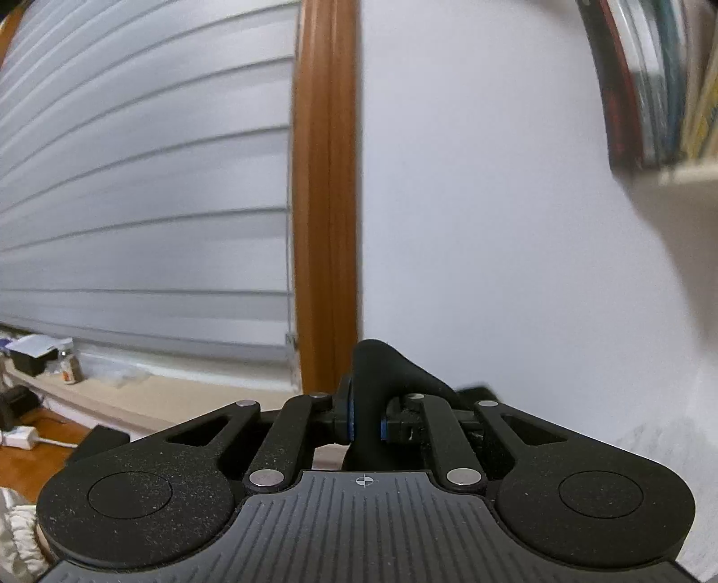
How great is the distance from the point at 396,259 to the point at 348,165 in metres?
0.13

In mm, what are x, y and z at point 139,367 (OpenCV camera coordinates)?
(-460, 120, 556)

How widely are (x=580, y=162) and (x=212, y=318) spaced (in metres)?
0.58

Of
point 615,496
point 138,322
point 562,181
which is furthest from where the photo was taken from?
point 138,322

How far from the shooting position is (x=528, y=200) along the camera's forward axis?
1.158ft

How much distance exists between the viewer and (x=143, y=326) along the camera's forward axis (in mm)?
513

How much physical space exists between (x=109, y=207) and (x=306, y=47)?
44.7 centimetres

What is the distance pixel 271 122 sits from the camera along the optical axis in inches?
15.86

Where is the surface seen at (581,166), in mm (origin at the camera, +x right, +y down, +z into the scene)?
(277, -182, 333)

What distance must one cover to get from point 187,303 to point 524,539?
22.07 inches

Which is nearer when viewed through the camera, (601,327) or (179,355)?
(601,327)

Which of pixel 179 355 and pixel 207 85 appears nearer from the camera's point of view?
pixel 207 85

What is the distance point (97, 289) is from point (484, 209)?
694 millimetres

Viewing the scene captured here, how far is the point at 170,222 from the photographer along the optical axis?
1.541 feet

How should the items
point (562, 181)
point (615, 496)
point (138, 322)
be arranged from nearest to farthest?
point (615, 496), point (562, 181), point (138, 322)

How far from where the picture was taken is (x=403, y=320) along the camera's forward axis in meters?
0.41

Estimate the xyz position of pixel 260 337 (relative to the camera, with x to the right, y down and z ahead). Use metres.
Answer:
(-0.163, 0.046, 0.496)

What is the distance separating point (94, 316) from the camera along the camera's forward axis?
0.52m

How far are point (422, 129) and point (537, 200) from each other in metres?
0.16

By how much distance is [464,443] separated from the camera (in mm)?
69

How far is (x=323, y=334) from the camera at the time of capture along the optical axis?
41.5 cm

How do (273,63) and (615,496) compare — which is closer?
(615,496)

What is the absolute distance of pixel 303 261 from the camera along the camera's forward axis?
0.40m
